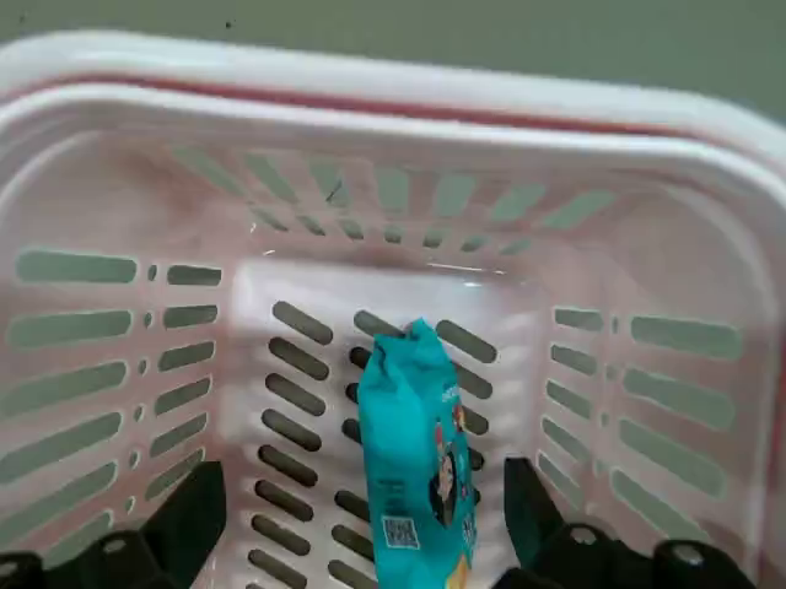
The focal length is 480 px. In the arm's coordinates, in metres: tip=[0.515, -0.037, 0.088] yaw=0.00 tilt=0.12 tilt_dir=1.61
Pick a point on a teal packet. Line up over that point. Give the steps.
Teal packet: at (415, 450)
Going straight down, the gripper lands at: (374, 431)
Error right in the picture ≈ 0.017 m
Error up in the picture ≈ -0.007 m
Picture right, in the arm's axes = (cos(yaw), sin(yaw)) = (cos(0.00), sin(0.00)) = (1.000, 0.000)
Picture up, in the arm's axes = (-sin(yaw), cos(yaw)) = (0.000, 1.000)
Move = error right × picture right + error up × picture up = 0.017 × (1.000, 0.000) + (-0.007) × (0.000, 1.000) = (0.017, -0.007) m
Target = tip + move = (0.515, -0.037) + (0.017, -0.007) = (0.532, -0.044) m
Distance to move = √(0.017² + (-0.007)²) = 0.018 m
Lined up to begin with (within 0.02 m)? 0.018 < 0.02, so yes
